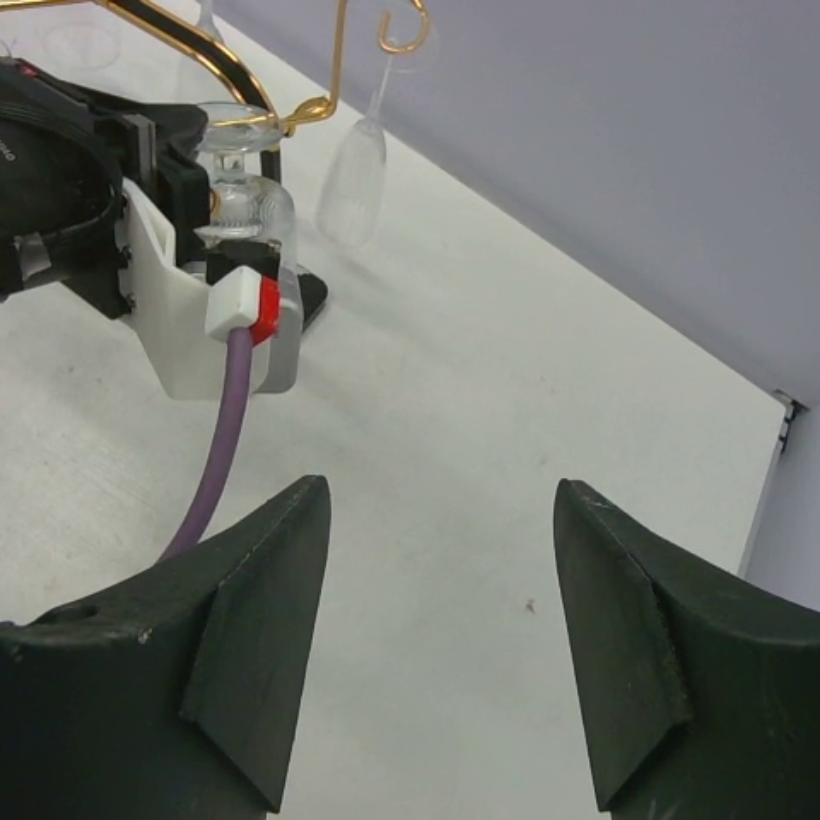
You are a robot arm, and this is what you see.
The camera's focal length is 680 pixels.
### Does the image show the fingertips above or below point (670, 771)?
The fingertips appear above point (670, 771) in the image.

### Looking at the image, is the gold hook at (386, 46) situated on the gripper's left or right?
I'd say left.

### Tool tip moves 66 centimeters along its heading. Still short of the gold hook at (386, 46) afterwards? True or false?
false

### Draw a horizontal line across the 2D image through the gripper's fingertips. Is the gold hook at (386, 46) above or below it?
The gold hook at (386, 46) appears above the gripper's fingertips in the 2D image.

